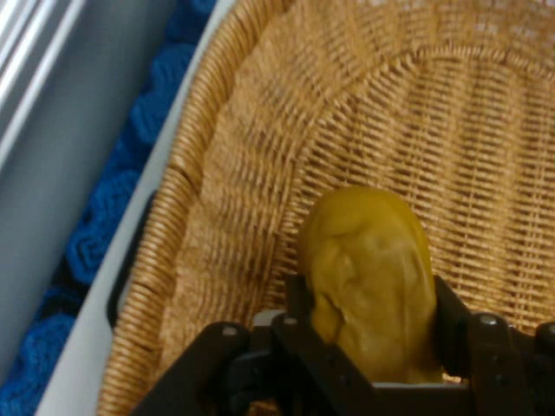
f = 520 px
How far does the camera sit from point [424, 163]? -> about 27.4 centimetres
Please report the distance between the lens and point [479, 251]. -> about 26.3 centimetres
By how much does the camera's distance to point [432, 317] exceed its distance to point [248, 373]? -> about 2.6 centimetres
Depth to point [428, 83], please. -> about 28.6 centimetres
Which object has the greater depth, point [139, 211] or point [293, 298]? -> point [139, 211]
